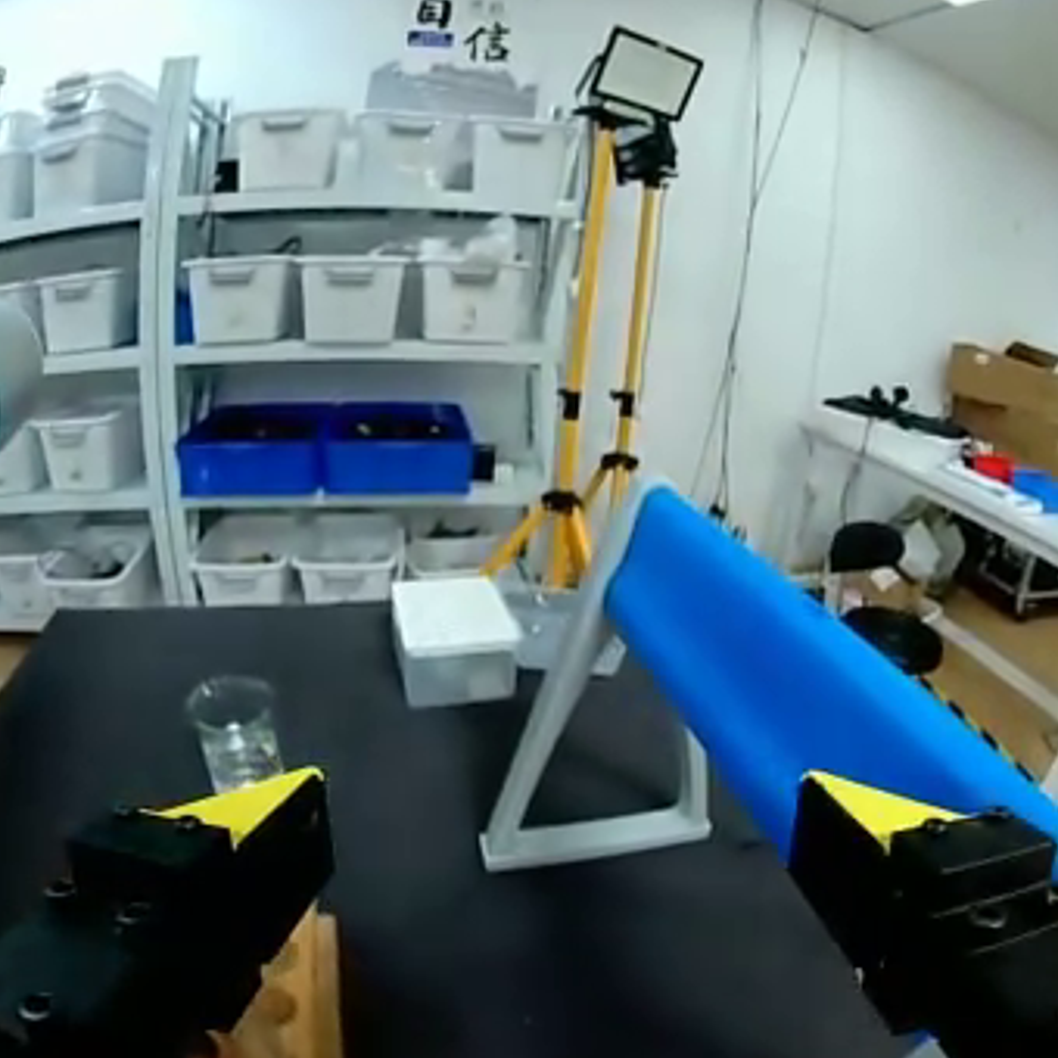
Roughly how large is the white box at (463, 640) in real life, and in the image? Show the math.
Real size ≈ 10.6 cm
Opposite edges: (396, 647), (516, 636)
Size in pixels = √((516 − 396)² + (647 − 636)²) = 121 px
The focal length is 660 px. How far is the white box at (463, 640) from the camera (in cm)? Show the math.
Distance from the camera = focal length × real size ÷ size in pixels = 660 × 10.6 ÷ 121 = 57.8 cm
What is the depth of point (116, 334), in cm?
149.9
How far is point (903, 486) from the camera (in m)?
2.92
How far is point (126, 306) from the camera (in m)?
1.52
